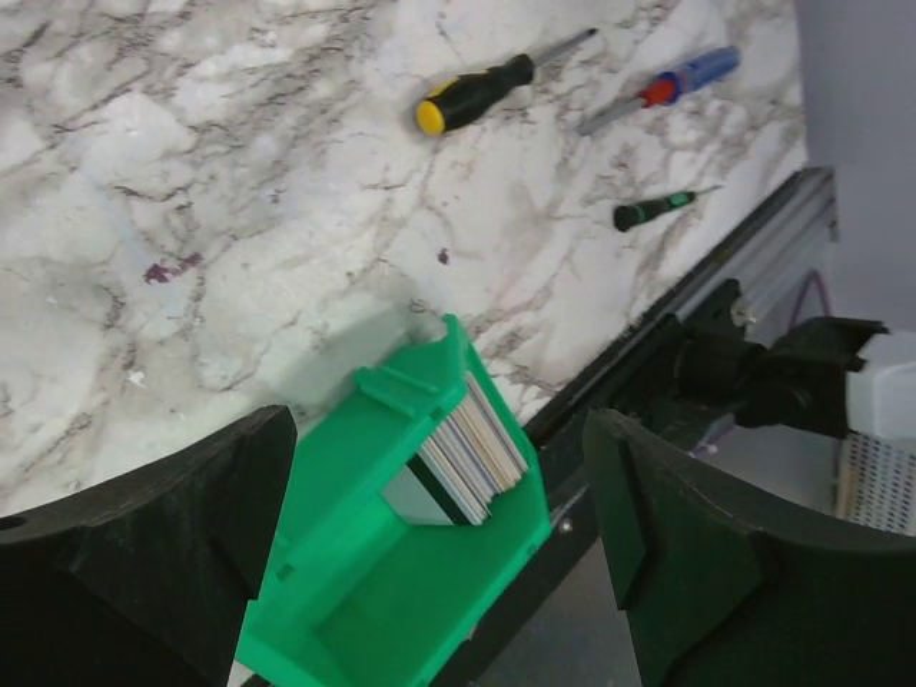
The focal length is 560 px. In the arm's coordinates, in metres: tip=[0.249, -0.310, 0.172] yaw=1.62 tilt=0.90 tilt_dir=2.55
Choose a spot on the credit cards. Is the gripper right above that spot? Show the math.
Credit cards: pixel (471, 457)
Spot straight below the gripper: (254, 340)
Offset right in the picture ≈ 0.097 m
Offset up in the picture ≈ -0.069 m
Picture right, in the arm's axes = (cos(yaw), sin(yaw)) = (cos(1.62), sin(1.62)) = (-0.049, 0.999)
Picture up, in the arm's axes = (-sin(yaw), cos(yaw)) = (-0.999, -0.049)
Move = offset right · picture right + offset up · picture up = 0.097 · (-0.049, 0.999) + (-0.069) · (-0.999, -0.049) = (0.064, 0.100) m
New position = tip + move = (0.249, -0.310) + (0.064, 0.100) = (0.313, -0.210) m
Distance to move = √(0.064² + 0.100²) = 0.119 m
Lined up (within 0.02 m)? 0.119 ≥ 0.02, so no
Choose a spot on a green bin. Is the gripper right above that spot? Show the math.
Green bin: pixel (358, 616)
Spot straight below the gripper: (254, 340)
Offset right in the picture ≈ 0.042 m
Offset up in the picture ≈ -0.163 m
Picture right, in the arm's axes = (cos(yaw), sin(yaw)) = (cos(1.62), sin(1.62)) = (-0.049, 0.999)
Picture up, in the arm's axes = (-sin(yaw), cos(yaw)) = (-0.999, -0.049)
Move = offset right · picture right + offset up · picture up = 0.042 · (-0.049, 0.999) + (-0.163) · (-0.999, -0.049) = (0.161, 0.050) m
New position = tip + move = (0.249, -0.310) + (0.161, 0.050) = (0.410, -0.260) m
Distance to move = √(0.161² + 0.050²) = 0.169 m
Lined up (within 0.02 m)? 0.169 ≥ 0.02, so no
